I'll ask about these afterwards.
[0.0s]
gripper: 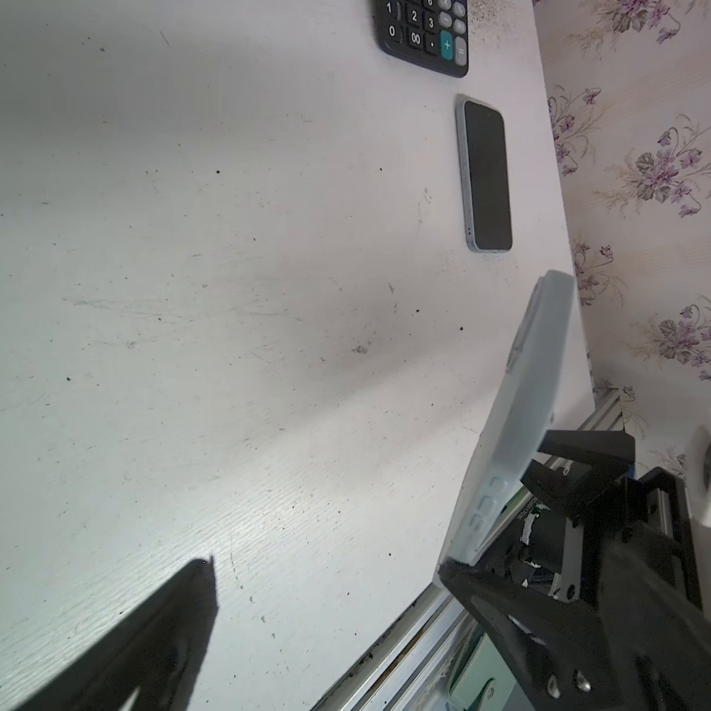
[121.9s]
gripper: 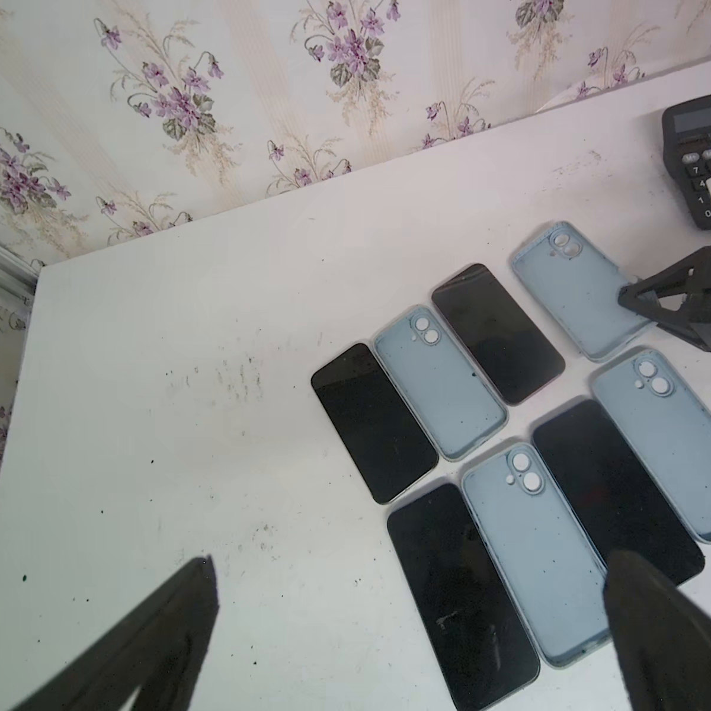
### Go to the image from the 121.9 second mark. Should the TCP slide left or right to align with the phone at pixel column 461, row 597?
Right.

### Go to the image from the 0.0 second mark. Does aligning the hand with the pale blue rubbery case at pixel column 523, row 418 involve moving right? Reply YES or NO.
YES.

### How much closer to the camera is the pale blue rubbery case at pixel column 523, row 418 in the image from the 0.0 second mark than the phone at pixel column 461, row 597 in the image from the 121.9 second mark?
205 millimeters.

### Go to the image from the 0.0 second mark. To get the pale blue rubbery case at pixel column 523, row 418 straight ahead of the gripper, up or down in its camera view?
Up.

